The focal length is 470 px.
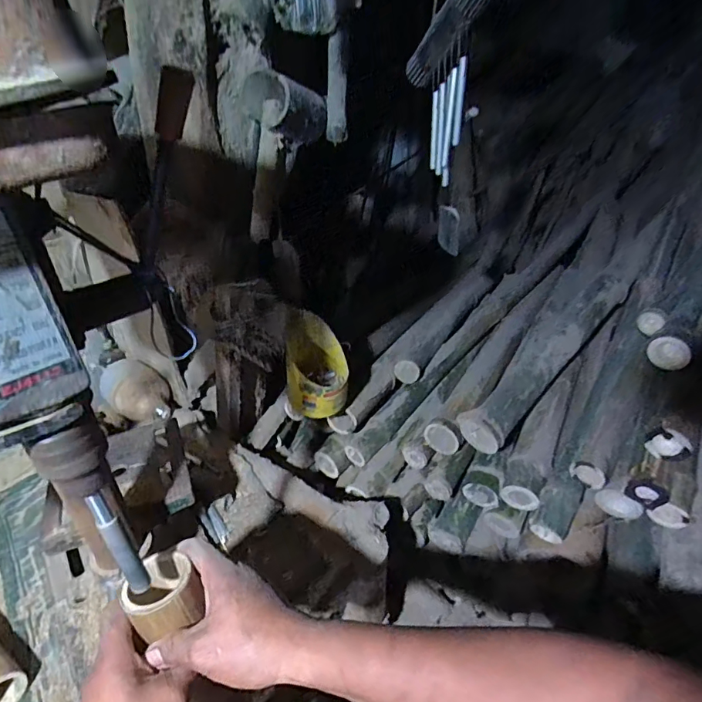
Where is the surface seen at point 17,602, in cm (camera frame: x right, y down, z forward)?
(-42.3, 32.0, 59.7)

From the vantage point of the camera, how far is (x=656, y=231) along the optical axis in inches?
40.48

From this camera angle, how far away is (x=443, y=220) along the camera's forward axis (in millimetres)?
700

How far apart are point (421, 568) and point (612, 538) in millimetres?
332

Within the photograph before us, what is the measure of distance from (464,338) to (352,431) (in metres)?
0.369

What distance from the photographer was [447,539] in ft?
2.662

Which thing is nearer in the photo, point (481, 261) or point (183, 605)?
point (183, 605)

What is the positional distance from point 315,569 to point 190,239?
523mm

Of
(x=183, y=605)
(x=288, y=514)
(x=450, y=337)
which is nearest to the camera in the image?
(x=183, y=605)

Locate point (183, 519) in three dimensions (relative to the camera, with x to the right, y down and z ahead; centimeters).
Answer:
(-22.8, 22.9, 63.8)

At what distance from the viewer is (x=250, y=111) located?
0.714m

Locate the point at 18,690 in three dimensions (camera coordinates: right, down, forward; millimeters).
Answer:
(-353, 360, 499)

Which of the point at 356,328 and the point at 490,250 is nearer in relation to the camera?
the point at 356,328

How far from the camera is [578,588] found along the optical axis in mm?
819

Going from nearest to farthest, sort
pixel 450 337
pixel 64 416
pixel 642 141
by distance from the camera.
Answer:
1. pixel 64 416
2. pixel 450 337
3. pixel 642 141

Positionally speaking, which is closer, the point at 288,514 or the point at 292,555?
the point at 292,555

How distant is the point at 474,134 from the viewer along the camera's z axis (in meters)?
2.165

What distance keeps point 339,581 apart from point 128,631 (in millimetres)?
276

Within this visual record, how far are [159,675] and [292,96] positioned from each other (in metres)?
0.668

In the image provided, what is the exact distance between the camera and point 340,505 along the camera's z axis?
2.206ft

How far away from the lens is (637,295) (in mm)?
903

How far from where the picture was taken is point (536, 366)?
2.532ft

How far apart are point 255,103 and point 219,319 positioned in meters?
0.336
